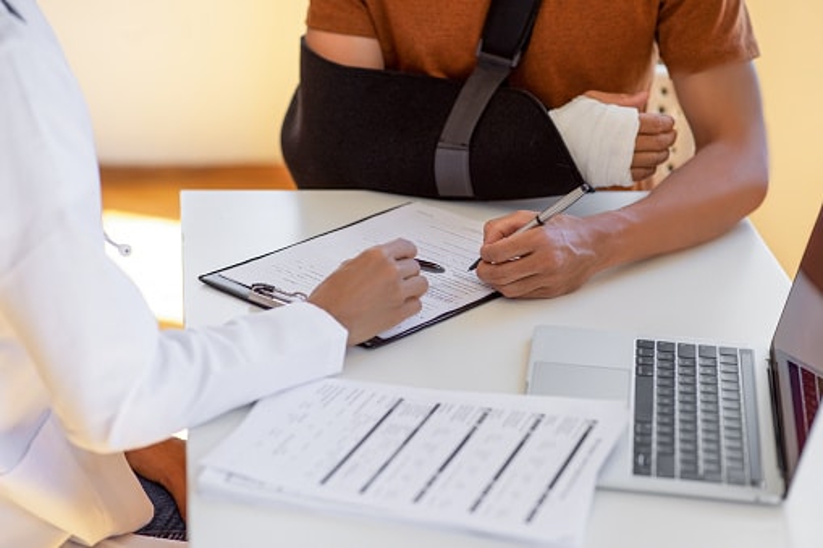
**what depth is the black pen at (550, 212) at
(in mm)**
1976

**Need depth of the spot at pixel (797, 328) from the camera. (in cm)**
171.1

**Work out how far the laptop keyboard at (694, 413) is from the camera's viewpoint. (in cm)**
167.5

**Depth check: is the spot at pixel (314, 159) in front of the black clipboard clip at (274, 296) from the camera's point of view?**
no

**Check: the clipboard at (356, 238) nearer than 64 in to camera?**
no

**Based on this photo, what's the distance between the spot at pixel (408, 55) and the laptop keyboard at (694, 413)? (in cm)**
78.4

